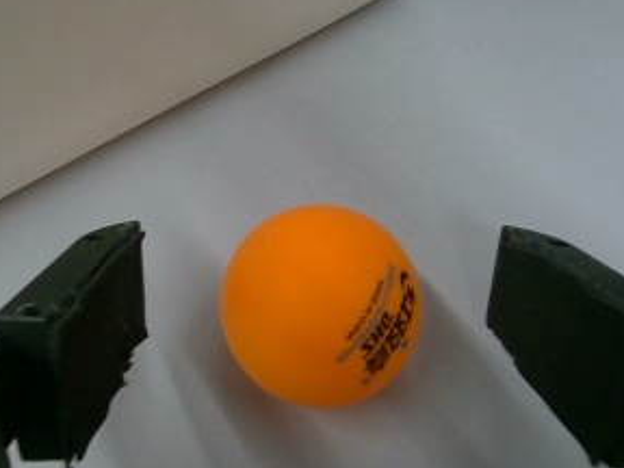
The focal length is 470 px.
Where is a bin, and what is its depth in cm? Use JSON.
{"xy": [29, 61], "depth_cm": 10.6}
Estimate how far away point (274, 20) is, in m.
0.142
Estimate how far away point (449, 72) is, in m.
0.159
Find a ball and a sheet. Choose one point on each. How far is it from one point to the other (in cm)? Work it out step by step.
Ball: pixel (321, 304), depth ≈ 8.0 cm
Sheet: pixel (570, 94), depth ≈ 15.1 cm
Offset in the image plane ≈ 10.3 cm
Depth offset = 15.1 - 8.0 = 7.1 cm
Straight-line distance = sqrt(offset in the image plane^2 + depth offset^2) = sqrt(10.3^2 + 7.1^2) = 12.5 cm
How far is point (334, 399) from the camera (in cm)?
8.5
